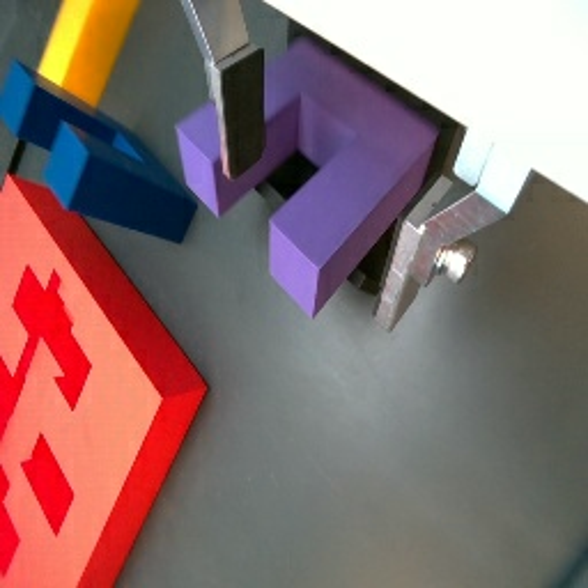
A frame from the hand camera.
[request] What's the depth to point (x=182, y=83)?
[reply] Looks like 30.9 centimeters.
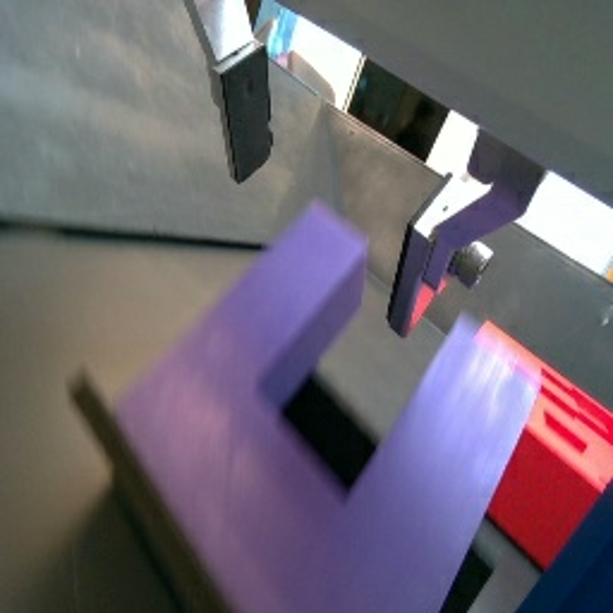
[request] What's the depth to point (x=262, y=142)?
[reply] Looks like 16.2 centimeters.
